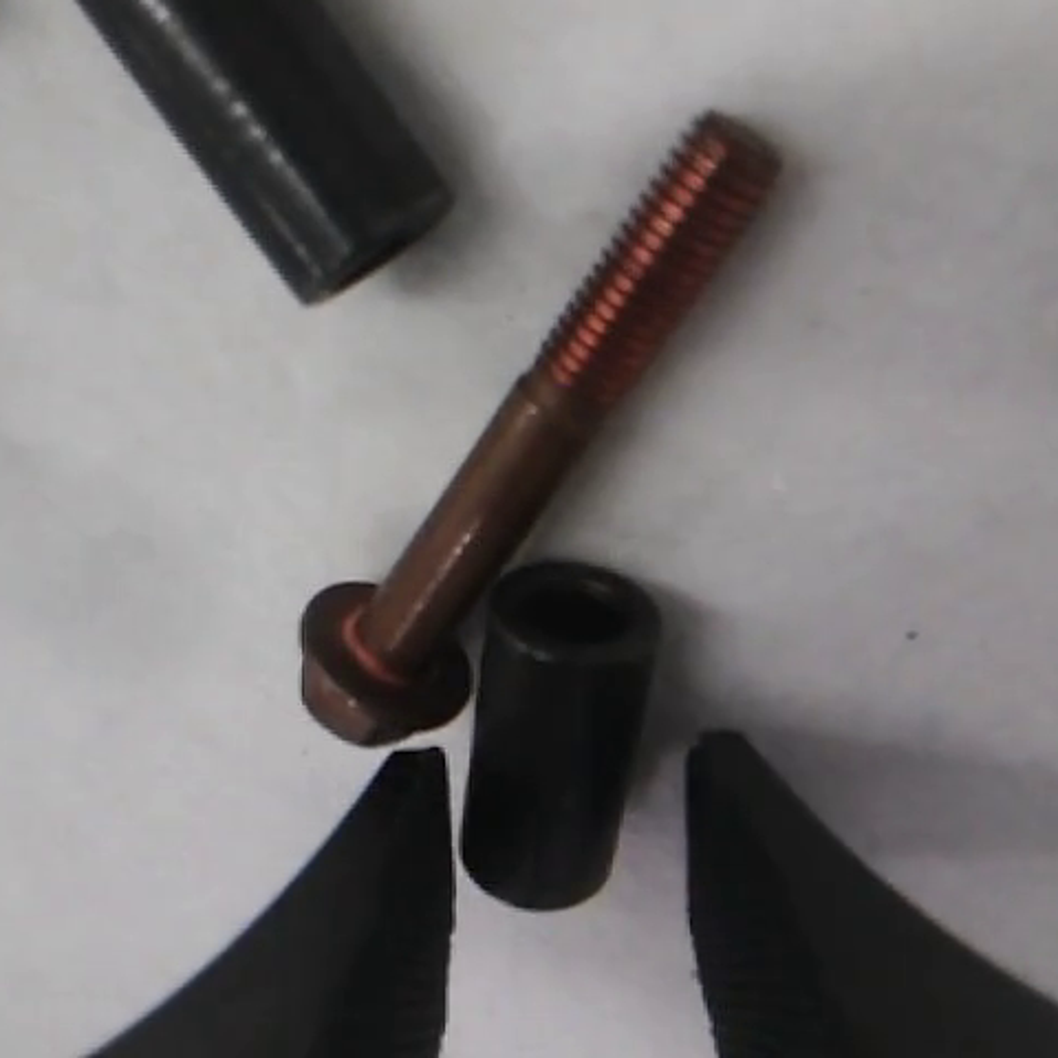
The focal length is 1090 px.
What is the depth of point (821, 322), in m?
0.095
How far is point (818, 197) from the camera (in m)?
0.091
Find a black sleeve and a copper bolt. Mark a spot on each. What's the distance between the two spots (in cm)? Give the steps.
Black sleeve: pixel (558, 739), depth: about 10.3 cm
Copper bolt: pixel (532, 472), depth: about 10.1 cm
Difference in the image plane: about 2.5 cm
Depth difference = 10.3 - 10.1 = 0.2 cm
Straight-line distance = sqrt(difference in the image plane^2 + depth difference^2) = sqrt(2.5^2 + 0.2^2) = 2.5 cm
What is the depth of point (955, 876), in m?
0.113
